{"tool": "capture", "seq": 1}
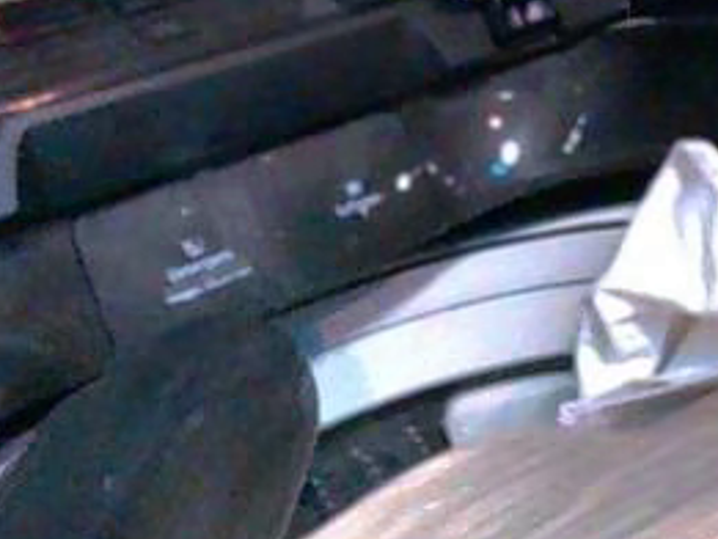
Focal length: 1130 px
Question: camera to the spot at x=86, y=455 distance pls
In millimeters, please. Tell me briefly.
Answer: About 76 mm.

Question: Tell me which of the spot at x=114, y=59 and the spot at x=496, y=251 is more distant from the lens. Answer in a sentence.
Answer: The spot at x=496, y=251, it's more distant.

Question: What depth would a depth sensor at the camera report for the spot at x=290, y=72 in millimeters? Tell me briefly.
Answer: 563 mm or so.

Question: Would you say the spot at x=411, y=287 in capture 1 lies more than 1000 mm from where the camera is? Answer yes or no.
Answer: No

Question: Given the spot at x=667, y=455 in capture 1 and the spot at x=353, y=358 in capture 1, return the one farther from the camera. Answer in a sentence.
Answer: The spot at x=353, y=358 in capture 1 is further.

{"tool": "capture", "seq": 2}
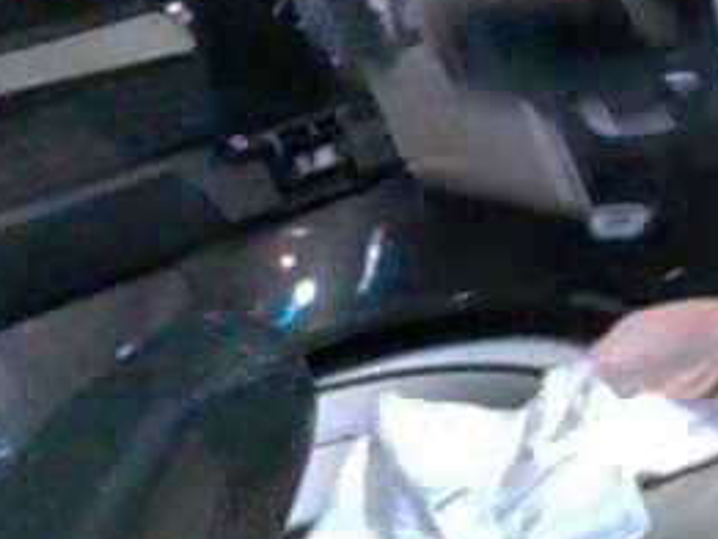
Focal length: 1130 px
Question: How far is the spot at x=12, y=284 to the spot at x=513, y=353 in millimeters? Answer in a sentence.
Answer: They're about 241 mm apart.

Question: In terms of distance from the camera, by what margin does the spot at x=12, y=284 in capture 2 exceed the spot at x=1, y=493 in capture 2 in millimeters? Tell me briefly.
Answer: 470 mm behind.

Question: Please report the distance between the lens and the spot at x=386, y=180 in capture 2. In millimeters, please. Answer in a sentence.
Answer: The camera is 624 mm from the spot at x=386, y=180 in capture 2.

